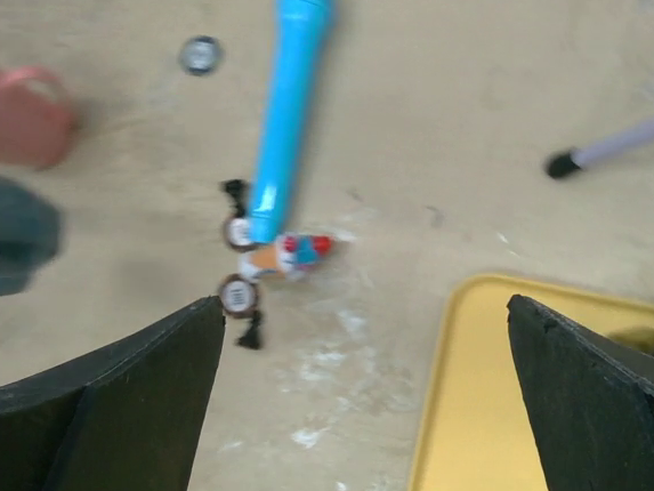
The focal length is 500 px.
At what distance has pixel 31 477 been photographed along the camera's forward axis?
0.068 m

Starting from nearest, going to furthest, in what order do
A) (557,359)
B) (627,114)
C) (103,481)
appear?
(103,481), (557,359), (627,114)

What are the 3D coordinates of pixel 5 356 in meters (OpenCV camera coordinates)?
(-0.314, 0.109, 0.508)

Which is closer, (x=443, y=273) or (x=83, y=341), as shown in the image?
(x=443, y=273)

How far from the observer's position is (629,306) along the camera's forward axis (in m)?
0.343

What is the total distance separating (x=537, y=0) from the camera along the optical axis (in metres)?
0.390

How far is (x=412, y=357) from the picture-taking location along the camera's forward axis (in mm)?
389

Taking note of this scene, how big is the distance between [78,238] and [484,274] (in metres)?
0.382

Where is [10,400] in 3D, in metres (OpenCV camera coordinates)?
(-0.047, 0.023, 0.077)

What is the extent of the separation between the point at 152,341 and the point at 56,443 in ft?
0.111

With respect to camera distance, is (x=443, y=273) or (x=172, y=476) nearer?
(x=172, y=476)

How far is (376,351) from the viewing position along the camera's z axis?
39.8 cm

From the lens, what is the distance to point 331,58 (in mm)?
438

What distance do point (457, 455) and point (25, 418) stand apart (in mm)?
359

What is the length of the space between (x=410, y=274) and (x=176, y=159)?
244 millimetres

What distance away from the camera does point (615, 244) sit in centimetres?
35.2

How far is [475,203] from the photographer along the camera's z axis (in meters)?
0.387

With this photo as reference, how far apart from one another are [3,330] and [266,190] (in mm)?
315

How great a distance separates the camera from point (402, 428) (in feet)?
1.264

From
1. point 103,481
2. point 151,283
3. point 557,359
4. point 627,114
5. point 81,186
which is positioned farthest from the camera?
point 81,186

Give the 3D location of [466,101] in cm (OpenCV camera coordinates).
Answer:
(11.4, -11.8, 39.8)

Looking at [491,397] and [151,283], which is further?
[151,283]

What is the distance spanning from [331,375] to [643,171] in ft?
0.947
